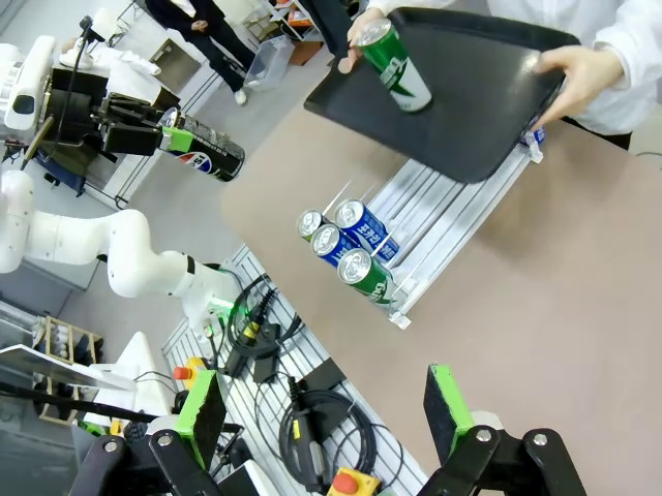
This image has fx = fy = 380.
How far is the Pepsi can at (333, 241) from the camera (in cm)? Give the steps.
True size ≈ 5.0 cm
Edge pixels: (319, 257), (343, 232)
Size in the image = √((343 − 319)² + (257 − 232)²) = 35 px
Depth = focal length × true size / size in the image = 380 × 5.0 / 35 = 54.3 cm
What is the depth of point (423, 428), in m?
0.499
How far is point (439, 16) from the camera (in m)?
0.524
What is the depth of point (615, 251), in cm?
43.5
